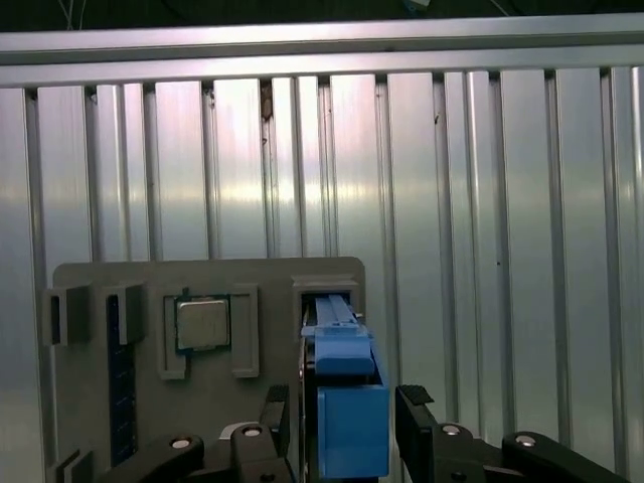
[request] If the camera moved only as far as the square silver processor chip at x=204, y=322 is away, would it still fall short of the disk at x=343, y=347?
[reply] no
[request] If a scanner read the photo column by column starting from the right, which would it reach first: the disk at x=343, y=347 or the square silver processor chip at x=204, y=322?
[reply] the disk
[request] Moving leftward in the image from the disk at x=343, y=347, is the gripper heading toward or away from the square silver processor chip at x=204, y=322?
[reply] toward
